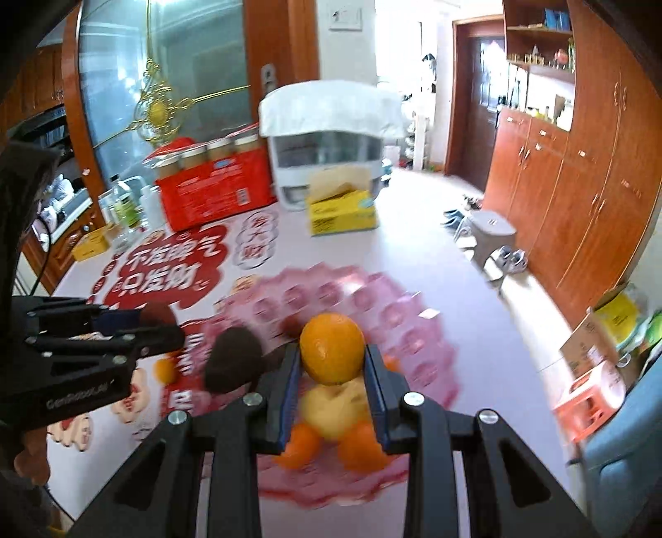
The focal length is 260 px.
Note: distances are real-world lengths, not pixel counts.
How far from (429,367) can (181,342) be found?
22.7cm

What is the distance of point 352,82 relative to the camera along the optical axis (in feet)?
1.368

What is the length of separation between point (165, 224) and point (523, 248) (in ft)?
6.845

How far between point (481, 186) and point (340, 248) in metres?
2.759

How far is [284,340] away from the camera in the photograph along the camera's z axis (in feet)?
1.014

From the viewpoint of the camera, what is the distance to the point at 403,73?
2.223 metres

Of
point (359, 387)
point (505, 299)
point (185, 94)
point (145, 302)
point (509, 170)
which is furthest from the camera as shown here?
point (509, 170)

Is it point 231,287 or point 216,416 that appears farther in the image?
point 231,287

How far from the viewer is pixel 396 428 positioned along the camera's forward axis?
0.226ft

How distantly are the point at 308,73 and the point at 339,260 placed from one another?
1.683 feet

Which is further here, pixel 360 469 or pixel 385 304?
pixel 385 304

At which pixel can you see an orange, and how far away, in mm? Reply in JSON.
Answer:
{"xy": [332, 348], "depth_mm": 111}

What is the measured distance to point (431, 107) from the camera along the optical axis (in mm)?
2338

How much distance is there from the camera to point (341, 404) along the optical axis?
20.1cm

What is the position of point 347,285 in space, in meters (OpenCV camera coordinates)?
(0.020, 0.000, 0.324)

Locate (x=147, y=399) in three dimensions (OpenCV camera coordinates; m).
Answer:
(-0.255, 0.160, 0.256)

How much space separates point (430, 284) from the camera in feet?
1.289

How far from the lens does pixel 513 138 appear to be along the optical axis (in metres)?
1.261
